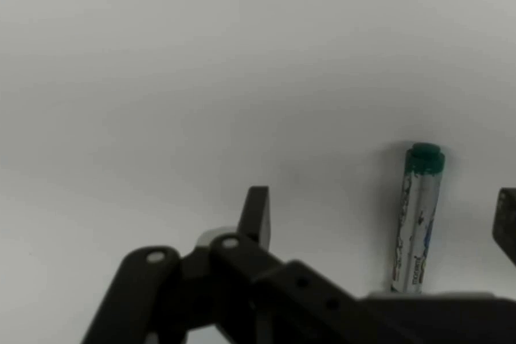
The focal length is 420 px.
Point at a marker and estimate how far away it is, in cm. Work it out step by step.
Position in the image: (425, 157)
Opposite edges: (400, 216), (433, 220)
Size in pixels = sqrt((433 - 400)^2 + (220 - 216)^2) = 33 px
Physical size: about 1.8 cm
Depth = focal length * physical size / size in pixels = 420 * 1.8 / 33 = 22.9 cm
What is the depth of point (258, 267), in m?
0.104
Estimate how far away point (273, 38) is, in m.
0.211
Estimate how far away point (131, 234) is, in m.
0.254
